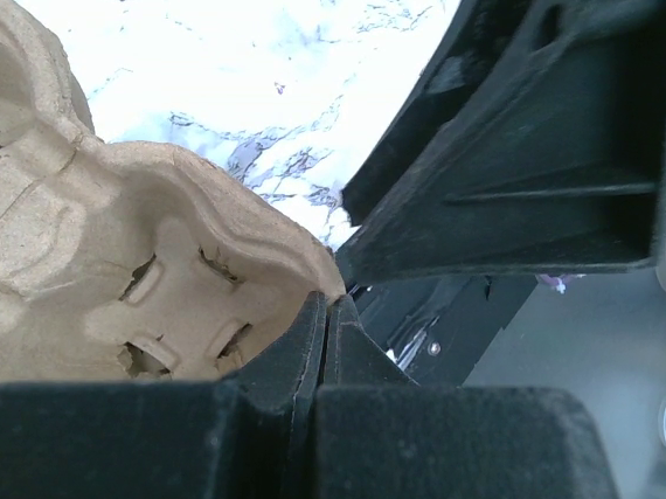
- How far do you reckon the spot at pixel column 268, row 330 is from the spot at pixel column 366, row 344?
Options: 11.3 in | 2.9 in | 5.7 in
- 2.9 in
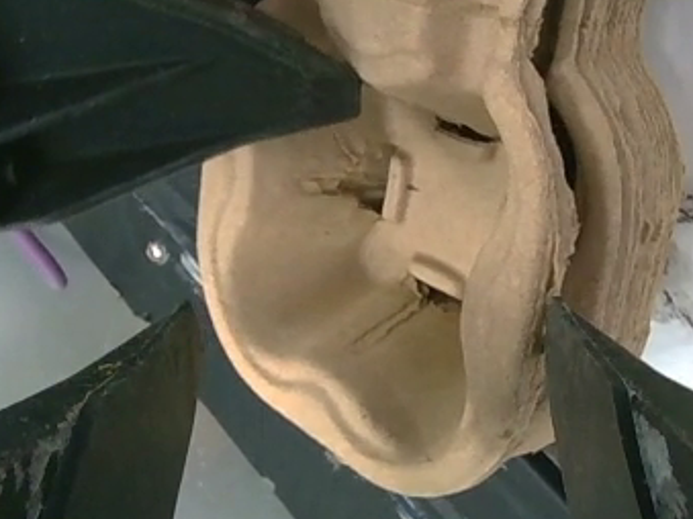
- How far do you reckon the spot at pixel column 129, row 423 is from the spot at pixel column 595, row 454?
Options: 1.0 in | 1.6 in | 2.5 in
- 2.5 in
